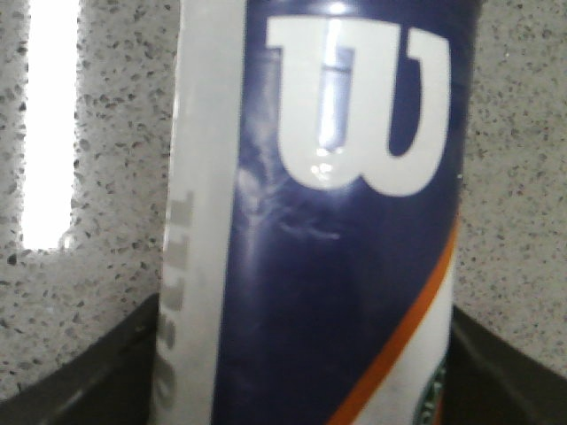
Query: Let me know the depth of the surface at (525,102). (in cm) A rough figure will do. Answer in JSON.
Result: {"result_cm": 18}
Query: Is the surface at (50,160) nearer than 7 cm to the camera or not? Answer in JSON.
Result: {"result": false}
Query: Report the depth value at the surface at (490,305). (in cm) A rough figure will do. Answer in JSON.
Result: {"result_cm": 17}
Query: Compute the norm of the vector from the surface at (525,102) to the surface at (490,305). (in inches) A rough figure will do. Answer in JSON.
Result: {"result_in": 3}
